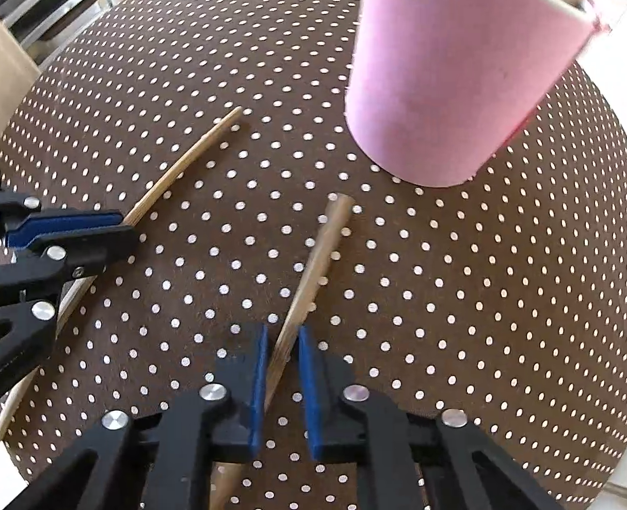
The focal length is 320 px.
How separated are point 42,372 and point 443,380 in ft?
0.576

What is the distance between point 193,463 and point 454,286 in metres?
0.108

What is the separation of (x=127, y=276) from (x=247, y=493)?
0.099m

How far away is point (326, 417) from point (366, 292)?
5.3 cm

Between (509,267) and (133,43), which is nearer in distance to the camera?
(509,267)

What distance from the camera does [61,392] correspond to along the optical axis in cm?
9.8

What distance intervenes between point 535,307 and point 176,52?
0.224 m

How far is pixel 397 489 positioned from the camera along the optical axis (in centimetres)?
4.7

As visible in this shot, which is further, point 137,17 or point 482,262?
point 137,17

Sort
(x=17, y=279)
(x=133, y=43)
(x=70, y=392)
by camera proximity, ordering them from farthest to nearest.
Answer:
1. (x=133, y=43)
2. (x=70, y=392)
3. (x=17, y=279)

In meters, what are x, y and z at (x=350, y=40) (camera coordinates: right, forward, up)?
(0.023, 0.146, 0.118)

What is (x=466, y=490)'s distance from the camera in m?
0.046

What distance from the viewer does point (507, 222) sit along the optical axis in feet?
0.415

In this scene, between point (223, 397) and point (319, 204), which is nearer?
point (223, 397)

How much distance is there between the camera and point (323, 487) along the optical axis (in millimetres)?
98

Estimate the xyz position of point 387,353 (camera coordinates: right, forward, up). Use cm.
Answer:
(2.8, 11.1, -3.6)

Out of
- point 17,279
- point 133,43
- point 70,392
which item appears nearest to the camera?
point 17,279

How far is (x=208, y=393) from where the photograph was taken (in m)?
0.073

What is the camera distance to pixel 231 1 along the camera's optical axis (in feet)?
0.499

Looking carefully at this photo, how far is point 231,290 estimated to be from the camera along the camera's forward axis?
114 millimetres

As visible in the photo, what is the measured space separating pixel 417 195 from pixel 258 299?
3.01 inches

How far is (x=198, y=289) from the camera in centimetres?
11.3

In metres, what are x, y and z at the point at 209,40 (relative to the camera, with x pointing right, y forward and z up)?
(-0.056, 0.143, 0.121)
